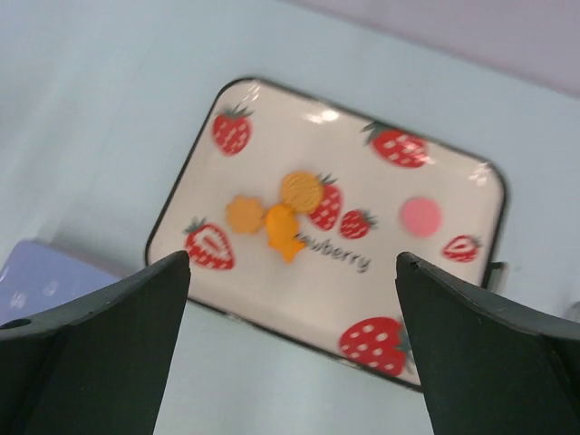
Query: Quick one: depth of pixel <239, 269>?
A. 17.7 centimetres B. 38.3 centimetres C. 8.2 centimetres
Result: B
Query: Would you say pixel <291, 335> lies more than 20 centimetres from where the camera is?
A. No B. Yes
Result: B
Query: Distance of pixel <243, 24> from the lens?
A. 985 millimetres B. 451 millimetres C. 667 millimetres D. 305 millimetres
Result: B
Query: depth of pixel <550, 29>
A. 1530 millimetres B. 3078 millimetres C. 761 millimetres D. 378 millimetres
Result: D
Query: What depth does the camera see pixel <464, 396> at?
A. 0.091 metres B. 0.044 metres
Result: A
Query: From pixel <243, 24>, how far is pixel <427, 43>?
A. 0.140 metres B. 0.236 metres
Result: B
